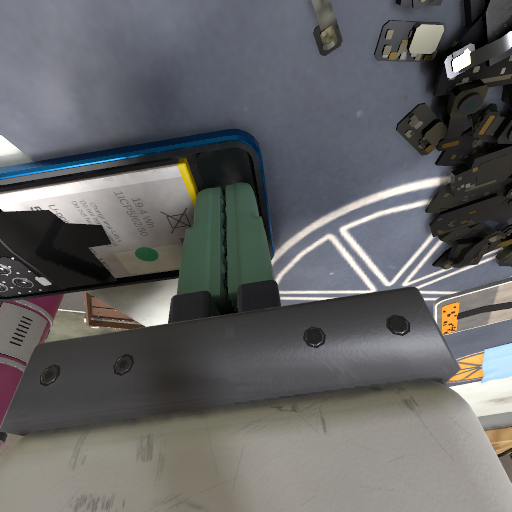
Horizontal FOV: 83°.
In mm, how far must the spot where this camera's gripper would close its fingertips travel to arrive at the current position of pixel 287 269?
59

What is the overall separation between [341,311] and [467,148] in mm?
103

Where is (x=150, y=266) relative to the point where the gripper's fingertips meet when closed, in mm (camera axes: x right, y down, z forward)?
(-45, 22, 22)

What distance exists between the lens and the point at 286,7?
8.1 centimetres

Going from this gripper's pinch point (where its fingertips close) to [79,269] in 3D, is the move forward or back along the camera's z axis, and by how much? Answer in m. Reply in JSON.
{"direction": "forward", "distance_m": 0.019}

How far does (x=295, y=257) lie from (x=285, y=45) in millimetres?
103

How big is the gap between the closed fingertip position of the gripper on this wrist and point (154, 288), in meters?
0.084

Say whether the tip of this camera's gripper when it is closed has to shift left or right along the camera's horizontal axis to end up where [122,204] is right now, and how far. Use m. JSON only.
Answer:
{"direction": "left", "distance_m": 0.045}

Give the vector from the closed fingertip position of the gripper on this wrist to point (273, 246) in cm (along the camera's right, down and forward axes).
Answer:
(1.9, 1.2, 1.7)

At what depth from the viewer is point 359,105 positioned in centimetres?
10.4

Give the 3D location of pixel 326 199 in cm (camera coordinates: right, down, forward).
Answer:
(3.3, -2.7, 13.5)

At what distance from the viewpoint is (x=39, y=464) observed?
0.178ft

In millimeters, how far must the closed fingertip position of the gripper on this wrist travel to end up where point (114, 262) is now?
67

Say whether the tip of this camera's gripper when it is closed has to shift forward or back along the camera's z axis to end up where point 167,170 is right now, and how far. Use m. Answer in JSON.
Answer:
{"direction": "back", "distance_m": 0.021}

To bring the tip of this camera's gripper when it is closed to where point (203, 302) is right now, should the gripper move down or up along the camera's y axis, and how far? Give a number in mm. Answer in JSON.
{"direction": "down", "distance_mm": 29}

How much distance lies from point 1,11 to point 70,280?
11.6 centimetres

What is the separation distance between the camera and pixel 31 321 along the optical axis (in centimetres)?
73.7

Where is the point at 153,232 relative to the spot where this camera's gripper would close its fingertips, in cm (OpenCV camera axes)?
(-3.7, 0.6, 0.3)

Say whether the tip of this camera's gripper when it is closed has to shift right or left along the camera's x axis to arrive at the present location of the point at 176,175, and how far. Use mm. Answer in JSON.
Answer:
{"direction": "left", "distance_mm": 20}

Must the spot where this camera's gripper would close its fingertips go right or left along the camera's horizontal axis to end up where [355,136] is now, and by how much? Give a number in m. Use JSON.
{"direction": "right", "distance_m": 0.049}
